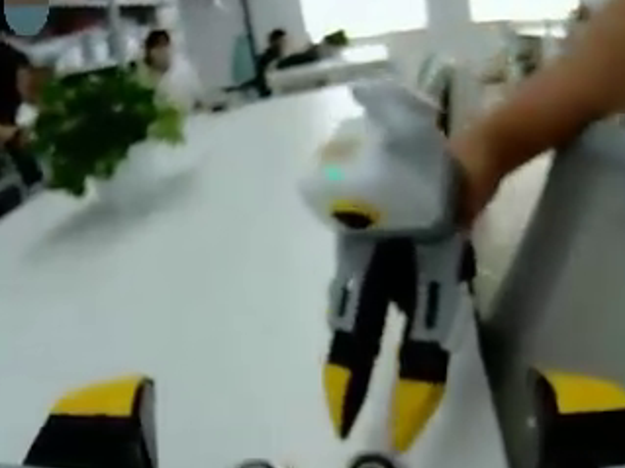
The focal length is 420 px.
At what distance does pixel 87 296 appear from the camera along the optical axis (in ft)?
1.700

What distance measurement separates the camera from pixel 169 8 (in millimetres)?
4013

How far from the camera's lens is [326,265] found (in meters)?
0.487

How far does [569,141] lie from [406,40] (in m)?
5.026

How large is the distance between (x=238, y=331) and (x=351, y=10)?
508.1 cm

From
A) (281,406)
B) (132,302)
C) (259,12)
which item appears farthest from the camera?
(259,12)

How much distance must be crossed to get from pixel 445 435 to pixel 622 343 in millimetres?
132

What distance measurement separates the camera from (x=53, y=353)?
40.9 cm

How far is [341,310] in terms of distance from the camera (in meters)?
0.255

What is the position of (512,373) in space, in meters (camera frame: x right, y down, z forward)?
(0.156, 0.115, 0.291)

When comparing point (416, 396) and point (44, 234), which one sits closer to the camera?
point (416, 396)

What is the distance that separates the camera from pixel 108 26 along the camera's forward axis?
3002 mm

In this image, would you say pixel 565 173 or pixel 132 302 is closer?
pixel 565 173

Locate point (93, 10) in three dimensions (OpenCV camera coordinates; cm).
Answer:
(-187.4, -179.2, 274.9)

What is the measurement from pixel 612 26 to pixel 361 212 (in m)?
0.214

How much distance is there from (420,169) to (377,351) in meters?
0.123

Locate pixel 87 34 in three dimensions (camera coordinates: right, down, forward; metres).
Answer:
(-1.902, -1.585, 2.784)

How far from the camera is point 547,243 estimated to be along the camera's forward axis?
0.277 m

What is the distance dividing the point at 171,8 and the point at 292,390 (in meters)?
4.845

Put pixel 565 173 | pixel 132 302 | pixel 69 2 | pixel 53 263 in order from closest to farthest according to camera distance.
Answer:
pixel 565 173, pixel 132 302, pixel 53 263, pixel 69 2

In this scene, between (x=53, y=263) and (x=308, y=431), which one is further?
(x=53, y=263)

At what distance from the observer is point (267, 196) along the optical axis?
0.726 meters

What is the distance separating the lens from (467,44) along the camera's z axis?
4497mm
